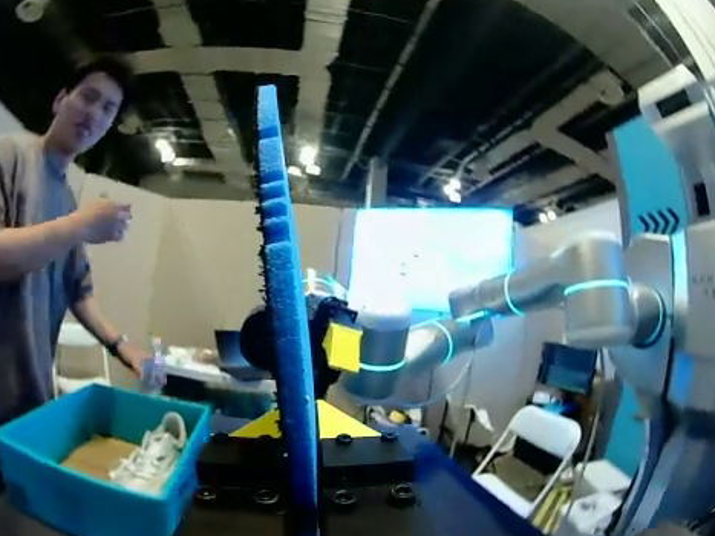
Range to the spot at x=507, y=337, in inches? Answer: 93.8
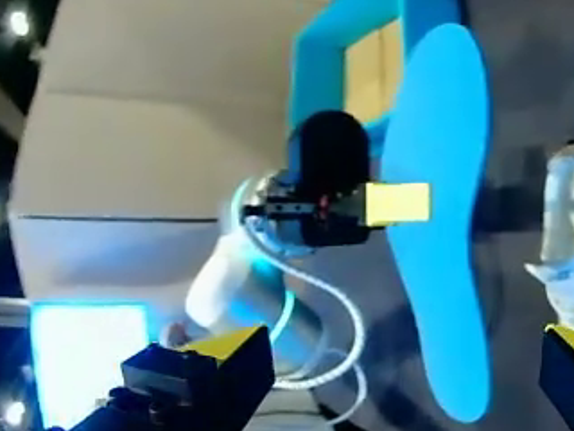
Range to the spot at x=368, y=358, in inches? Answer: 31.2
